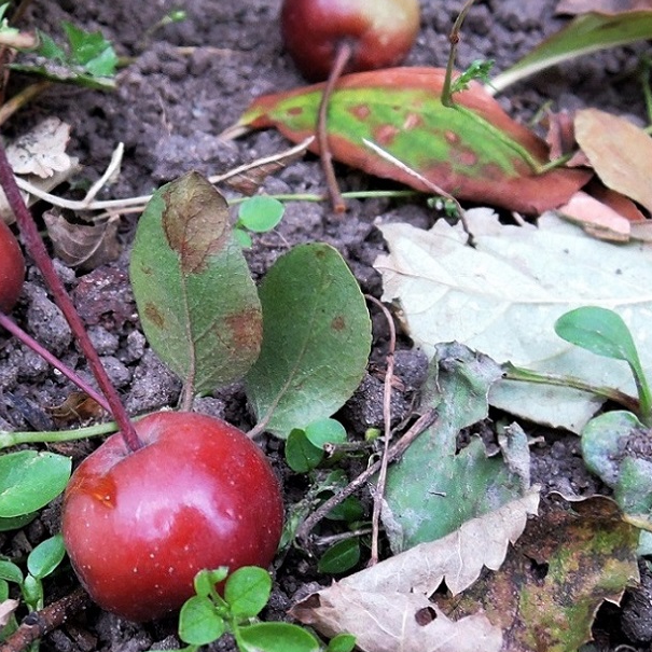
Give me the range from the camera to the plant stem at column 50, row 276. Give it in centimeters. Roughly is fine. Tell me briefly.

15 centimeters.

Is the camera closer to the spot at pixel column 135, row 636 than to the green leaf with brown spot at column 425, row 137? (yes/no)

yes

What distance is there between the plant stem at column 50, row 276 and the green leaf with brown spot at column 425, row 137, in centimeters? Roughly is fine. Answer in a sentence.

They're about 8 centimeters apart.

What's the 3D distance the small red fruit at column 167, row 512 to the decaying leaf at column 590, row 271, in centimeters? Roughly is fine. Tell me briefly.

~8 centimeters

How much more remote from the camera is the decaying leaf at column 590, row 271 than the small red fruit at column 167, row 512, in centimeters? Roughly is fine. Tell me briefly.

5 centimeters farther.

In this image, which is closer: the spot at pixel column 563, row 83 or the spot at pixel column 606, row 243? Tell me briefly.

The spot at pixel column 606, row 243, I think.

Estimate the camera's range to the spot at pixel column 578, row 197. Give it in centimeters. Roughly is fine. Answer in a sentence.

The depth is 21 centimeters.

